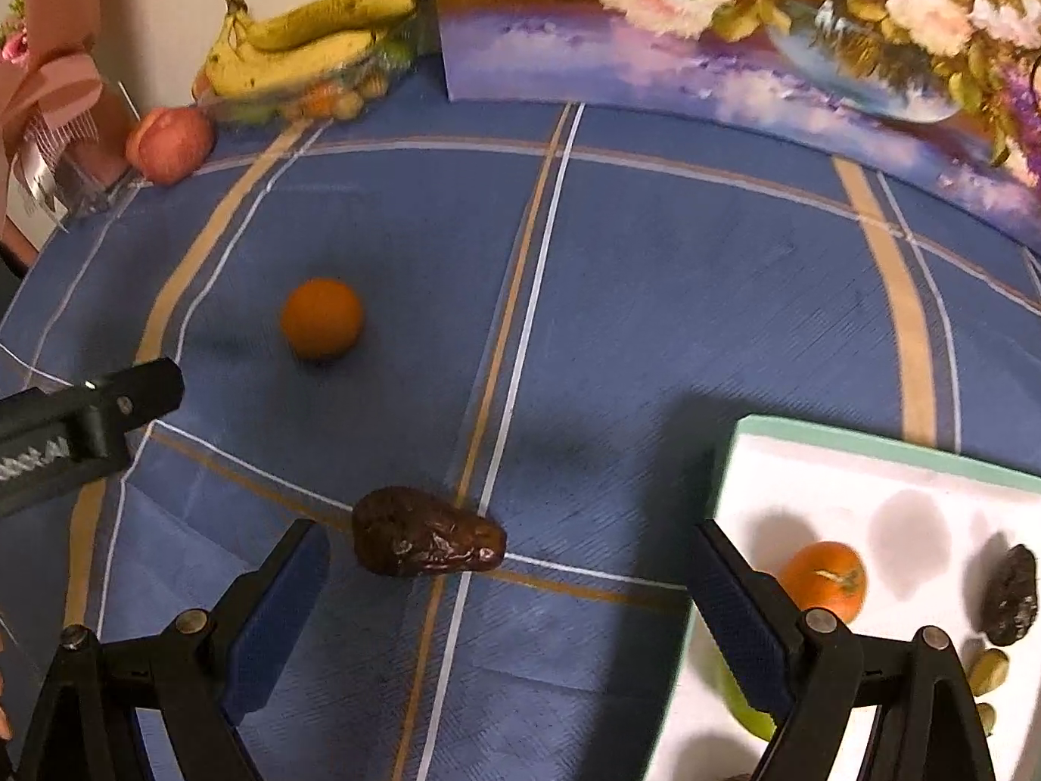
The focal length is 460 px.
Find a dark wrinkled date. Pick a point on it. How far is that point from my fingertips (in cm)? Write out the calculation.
Where the fingertips would meet: pixel (506, 523), depth ≈ 12.9 cm
Dark wrinkled date: pixel (427, 532), depth ≈ 15.0 cm
Ahead = object depth − fingertip depth = 15.0 − 12.9 = 2.1 cm
Right of the fingertips ≈ -2.6 cm
Down from the fingertips ≈ 0.9 cm
Distance = √(ahead² + right² + down²) = √(2.1² + (-2.6)² + 0.9²) = 3.5 cm
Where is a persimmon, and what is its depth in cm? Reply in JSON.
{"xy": [826, 579], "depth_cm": 11.8}
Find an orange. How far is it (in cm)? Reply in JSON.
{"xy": [321, 318], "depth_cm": 19.1}
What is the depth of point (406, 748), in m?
0.136
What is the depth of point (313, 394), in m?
0.203
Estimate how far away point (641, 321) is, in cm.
19.7
